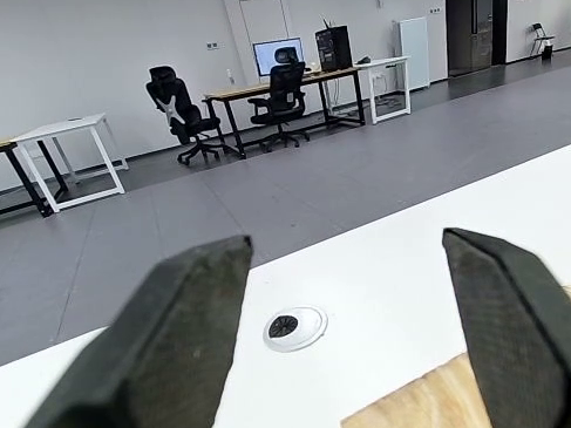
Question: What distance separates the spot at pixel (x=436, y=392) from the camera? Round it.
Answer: It's roughly 22 centimeters from the lens.

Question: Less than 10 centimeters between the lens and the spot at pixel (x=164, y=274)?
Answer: yes

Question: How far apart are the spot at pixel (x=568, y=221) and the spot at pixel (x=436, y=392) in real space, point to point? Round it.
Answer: Close to 34 centimeters.

